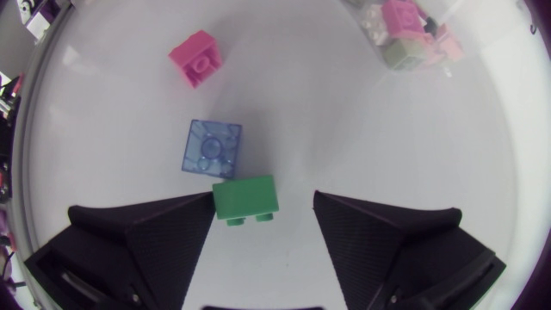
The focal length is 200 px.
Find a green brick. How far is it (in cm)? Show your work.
Pixel: (247, 197)
Endpoints: (243, 179), (248, 216)
Apparent span = √((248 − 243)² + (216 − 179)²) = 37 px
Real span ≈ 1.9 cm
Distance from the camera = focal length × real span ÷ apparent span = 200 × 1.9 ÷ 37 = 10.3 cm
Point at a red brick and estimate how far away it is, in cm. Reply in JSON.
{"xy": [195, 58], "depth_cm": 12.0}
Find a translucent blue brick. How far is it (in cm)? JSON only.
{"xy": [212, 148], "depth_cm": 11.0}
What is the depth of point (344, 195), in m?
0.128
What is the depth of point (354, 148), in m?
0.135
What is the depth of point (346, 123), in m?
0.140
